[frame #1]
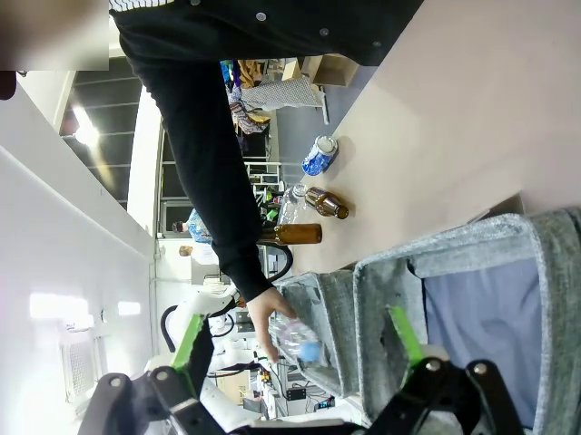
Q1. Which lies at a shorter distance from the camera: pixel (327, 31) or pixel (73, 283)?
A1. Pixel (327, 31)

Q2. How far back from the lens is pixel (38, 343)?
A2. Roughly 1.90 m

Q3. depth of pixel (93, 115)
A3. Roughly 5.21 m

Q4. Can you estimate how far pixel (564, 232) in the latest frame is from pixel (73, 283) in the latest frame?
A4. Roughly 3.51 m

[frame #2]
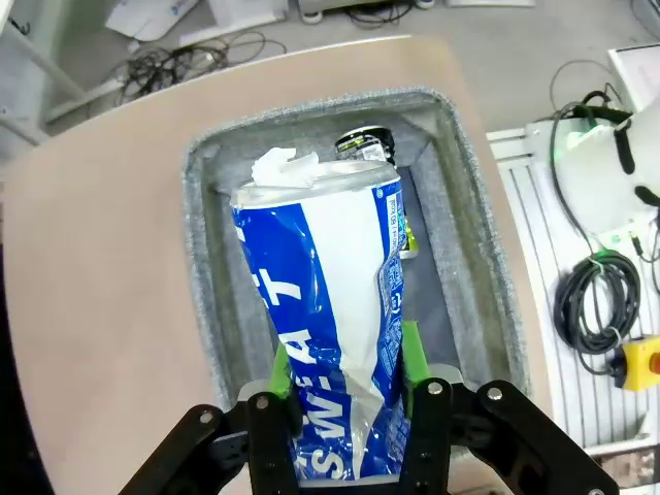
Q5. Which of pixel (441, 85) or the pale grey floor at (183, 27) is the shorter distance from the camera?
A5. Pixel (441, 85)

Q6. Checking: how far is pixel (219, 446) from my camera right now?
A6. Roughly 0.09 m

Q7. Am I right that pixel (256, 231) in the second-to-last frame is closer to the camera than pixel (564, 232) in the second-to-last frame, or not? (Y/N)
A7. N

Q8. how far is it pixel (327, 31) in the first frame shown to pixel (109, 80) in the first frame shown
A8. Roughly 6.52 m

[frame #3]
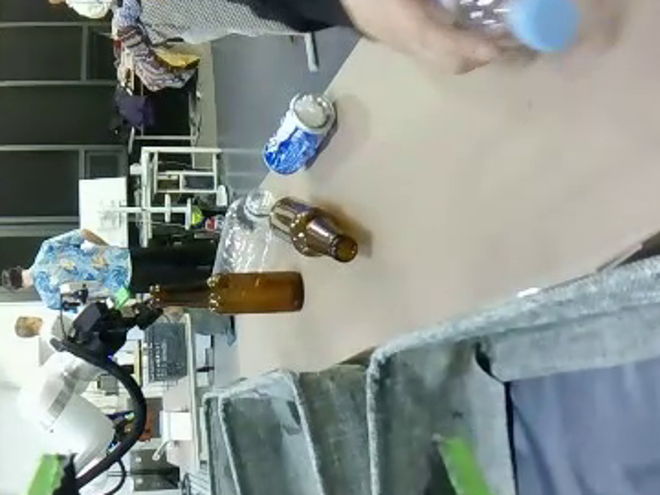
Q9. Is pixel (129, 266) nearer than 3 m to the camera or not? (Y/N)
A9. N

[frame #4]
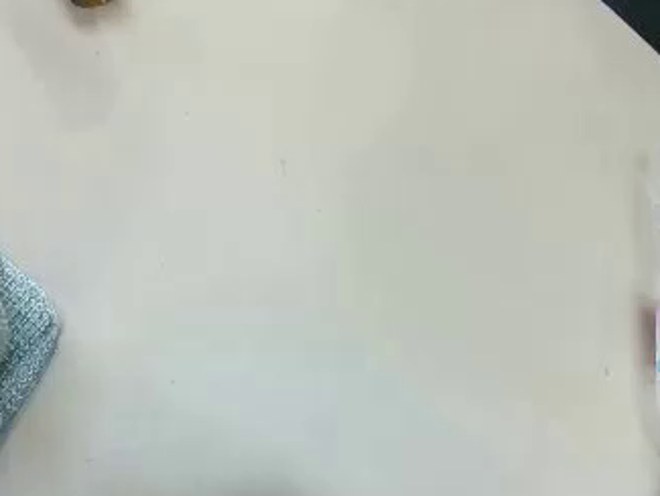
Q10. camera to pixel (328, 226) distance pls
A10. Roughly 0.30 m

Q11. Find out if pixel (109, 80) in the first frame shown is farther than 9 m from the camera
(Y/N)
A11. N

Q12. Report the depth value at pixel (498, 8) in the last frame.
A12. Roughly 0.36 m

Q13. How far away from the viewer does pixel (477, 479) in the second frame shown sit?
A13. Roughly 0.31 m

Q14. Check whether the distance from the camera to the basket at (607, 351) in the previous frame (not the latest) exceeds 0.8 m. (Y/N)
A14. N

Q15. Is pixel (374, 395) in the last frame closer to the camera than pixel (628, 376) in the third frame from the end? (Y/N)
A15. Y

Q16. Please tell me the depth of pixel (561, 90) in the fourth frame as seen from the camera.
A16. Roughly 0.35 m

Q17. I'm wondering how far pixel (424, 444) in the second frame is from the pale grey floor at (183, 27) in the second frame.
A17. Roughly 1.79 m

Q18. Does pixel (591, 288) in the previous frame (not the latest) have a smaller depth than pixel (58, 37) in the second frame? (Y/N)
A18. Y

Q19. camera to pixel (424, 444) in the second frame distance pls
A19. Roughly 0.08 m

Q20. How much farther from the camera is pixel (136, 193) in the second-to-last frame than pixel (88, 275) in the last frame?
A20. 4.99 m

